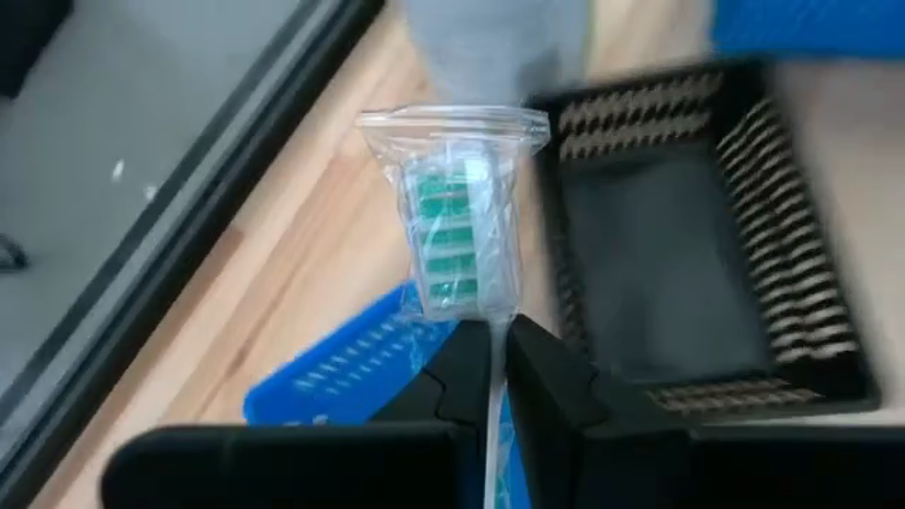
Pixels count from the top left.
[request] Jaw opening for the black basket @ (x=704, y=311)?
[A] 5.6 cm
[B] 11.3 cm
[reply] [B] 11.3 cm
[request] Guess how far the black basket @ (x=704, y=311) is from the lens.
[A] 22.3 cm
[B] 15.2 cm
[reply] [A] 22.3 cm
